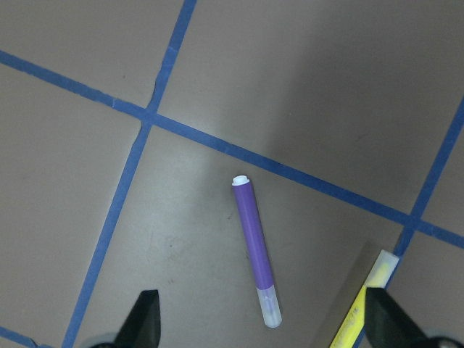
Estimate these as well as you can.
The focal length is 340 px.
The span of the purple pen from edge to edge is 0.6 inches.
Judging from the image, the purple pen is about 5.3 inches long.
